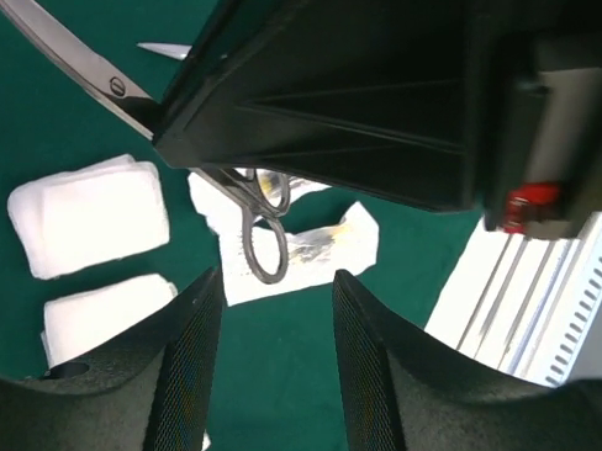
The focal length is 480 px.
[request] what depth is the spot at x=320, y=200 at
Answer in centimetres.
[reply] Around 31.8 centimetres.
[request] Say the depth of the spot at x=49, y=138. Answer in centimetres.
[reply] Somewhere near 25.0 centimetres.
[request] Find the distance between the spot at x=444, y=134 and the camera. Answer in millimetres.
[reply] It's 89 millimetres away.
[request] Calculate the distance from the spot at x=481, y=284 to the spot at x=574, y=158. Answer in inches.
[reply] Around 13.4 inches, point to point.
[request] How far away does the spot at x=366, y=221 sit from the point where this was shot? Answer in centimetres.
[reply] It's roughly 32.8 centimetres from the lens.
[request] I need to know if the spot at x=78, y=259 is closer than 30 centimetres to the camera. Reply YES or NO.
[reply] YES
